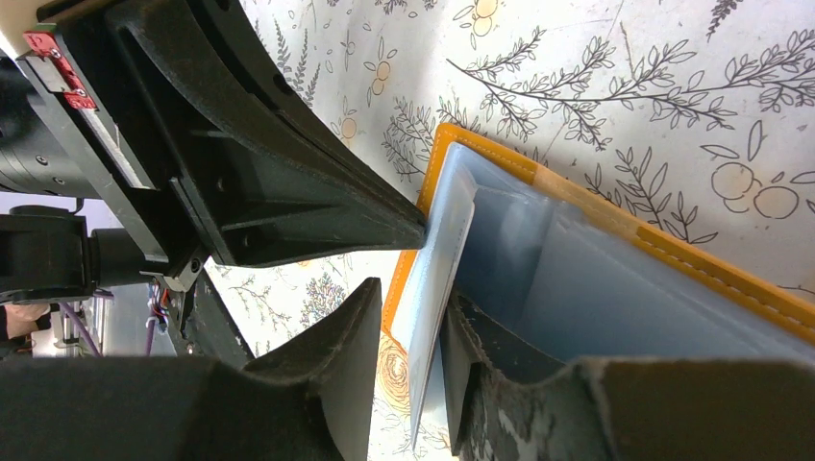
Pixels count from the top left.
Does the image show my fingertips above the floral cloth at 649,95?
no
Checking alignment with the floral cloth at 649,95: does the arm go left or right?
right
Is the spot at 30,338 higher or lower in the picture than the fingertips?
lower
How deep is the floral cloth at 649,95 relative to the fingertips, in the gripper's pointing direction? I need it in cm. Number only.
2.6
